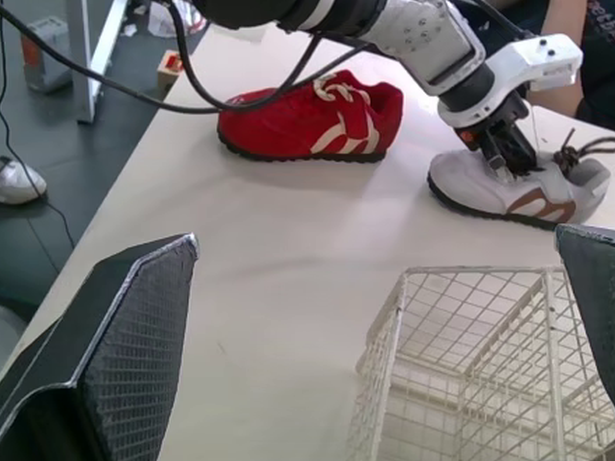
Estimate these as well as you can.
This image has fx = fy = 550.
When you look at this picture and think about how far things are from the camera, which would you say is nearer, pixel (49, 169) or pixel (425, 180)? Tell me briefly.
Closer: pixel (425, 180)
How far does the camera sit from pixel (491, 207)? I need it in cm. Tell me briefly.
Estimated at 46.7 cm.
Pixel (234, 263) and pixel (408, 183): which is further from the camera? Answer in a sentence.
It's pixel (408, 183).
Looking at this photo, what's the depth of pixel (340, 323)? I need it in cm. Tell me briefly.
About 39.0 cm from the camera.
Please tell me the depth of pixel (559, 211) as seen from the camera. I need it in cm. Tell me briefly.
Roughly 46.4 cm from the viewpoint.
